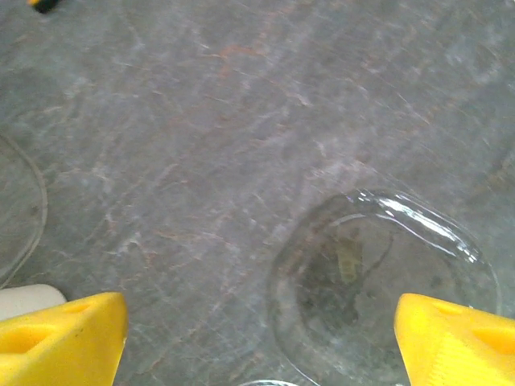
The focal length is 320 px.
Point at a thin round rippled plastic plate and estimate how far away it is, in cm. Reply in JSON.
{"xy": [371, 247], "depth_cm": 23.1}
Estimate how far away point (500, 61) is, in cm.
22.8
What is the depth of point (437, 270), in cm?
22.2
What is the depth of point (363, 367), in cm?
22.4
